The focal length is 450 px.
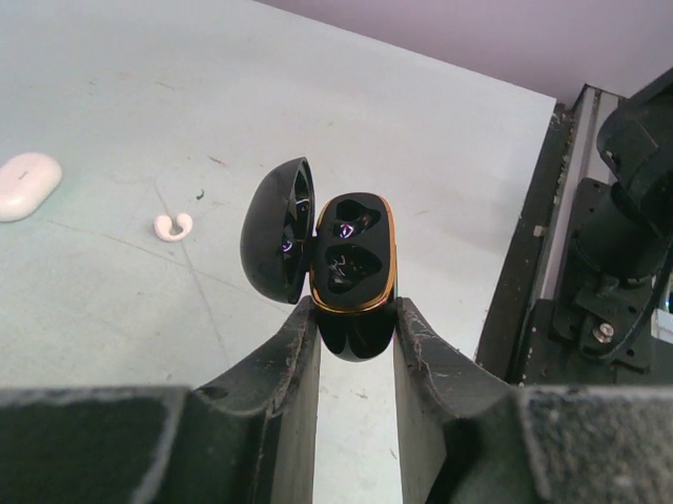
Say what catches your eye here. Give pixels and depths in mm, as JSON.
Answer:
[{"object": "black base rail", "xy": [551, 242], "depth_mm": 377}, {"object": "black charging case", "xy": [351, 268], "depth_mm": 121}, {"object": "lid", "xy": [276, 245], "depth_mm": 110}]

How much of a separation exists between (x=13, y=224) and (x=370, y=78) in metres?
0.382

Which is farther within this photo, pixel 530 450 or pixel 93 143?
pixel 93 143

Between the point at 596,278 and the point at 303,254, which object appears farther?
the point at 596,278

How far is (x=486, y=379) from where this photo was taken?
3.19 inches

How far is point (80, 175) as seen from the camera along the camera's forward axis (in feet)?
1.286

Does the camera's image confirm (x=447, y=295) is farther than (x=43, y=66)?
No

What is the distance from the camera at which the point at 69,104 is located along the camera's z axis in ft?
1.498

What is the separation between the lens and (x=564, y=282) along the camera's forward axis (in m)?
0.335

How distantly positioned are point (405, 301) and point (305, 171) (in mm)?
50

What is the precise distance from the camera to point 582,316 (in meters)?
0.317

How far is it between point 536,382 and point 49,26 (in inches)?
25.27

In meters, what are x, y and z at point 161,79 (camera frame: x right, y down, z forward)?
(-0.187, -0.185, 0.497)

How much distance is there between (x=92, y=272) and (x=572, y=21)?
1.887ft

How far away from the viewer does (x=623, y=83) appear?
54.0 centimetres

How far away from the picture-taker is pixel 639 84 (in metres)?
0.532

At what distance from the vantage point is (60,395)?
3.6cm

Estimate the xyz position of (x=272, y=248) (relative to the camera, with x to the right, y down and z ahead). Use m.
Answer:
(-0.015, -0.001, 0.109)
